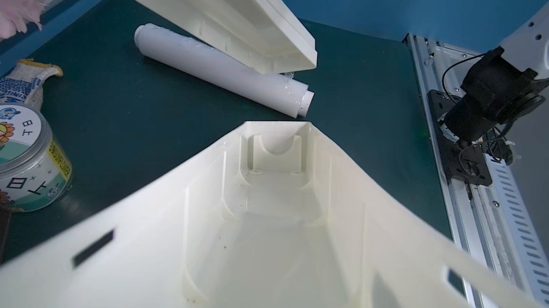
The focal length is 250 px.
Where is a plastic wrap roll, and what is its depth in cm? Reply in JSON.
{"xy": [281, 93], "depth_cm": 39.8}
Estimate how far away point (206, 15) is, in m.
0.266
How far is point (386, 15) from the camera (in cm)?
60.2
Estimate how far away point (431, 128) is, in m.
0.448
